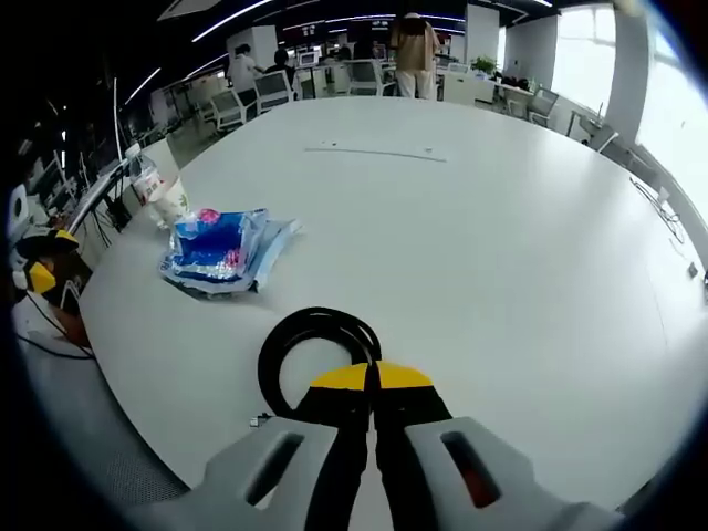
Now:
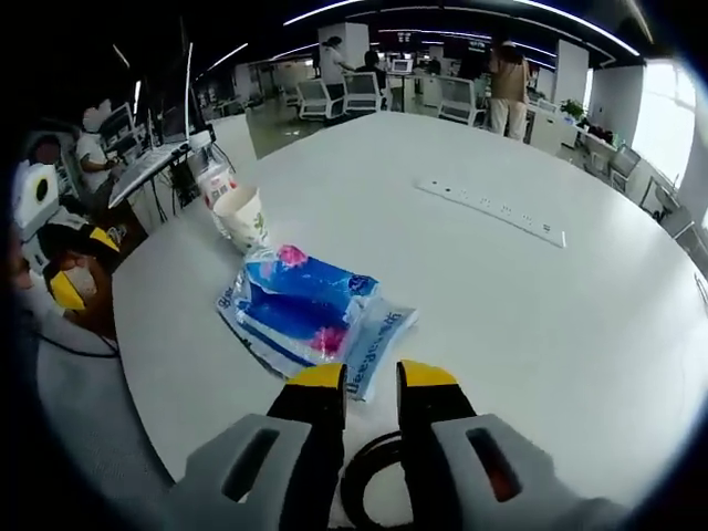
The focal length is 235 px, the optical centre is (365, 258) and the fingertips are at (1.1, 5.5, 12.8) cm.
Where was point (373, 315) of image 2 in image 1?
[267, 235]
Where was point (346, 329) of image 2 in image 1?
[241, 239]
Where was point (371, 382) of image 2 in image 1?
[260, 270]
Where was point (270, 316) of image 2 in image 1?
[196, 258]
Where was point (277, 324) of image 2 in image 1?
[201, 261]
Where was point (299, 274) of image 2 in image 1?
[214, 225]
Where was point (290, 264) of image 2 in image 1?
[207, 222]
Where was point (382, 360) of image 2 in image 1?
[269, 253]
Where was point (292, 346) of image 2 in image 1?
[211, 271]
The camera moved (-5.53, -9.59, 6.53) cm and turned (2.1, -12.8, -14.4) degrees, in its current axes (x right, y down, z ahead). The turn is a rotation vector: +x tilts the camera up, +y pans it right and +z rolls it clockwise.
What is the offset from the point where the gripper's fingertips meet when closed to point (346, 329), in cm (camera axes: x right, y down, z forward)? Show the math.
In image 1: (241, 239)
Lens distortion: too large to triangulate
Depth: about 19.3 cm
Right of the camera: about -1.6 cm
Down from the camera: about 6.0 cm
From the fingertips = (right, down, depth) - fingertips = (-1.6, 6.0, 19.3) - (1.1, 5.5, 12.8) = (-2.7, 0.5, 6.5) cm
Between the fingers? no
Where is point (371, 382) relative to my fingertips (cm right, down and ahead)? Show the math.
In image 1: (260, 270)
Lens distortion: too large to triangulate
Depth: about 16.2 cm
Right of the camera: about 0.4 cm
Down from the camera: about 9.5 cm
From the fingertips = (right, down, depth) - fingertips = (0.4, 9.5, 16.2) - (1.1, 5.5, 12.8) = (-0.7, 4.0, 3.4) cm
Between the fingers? no
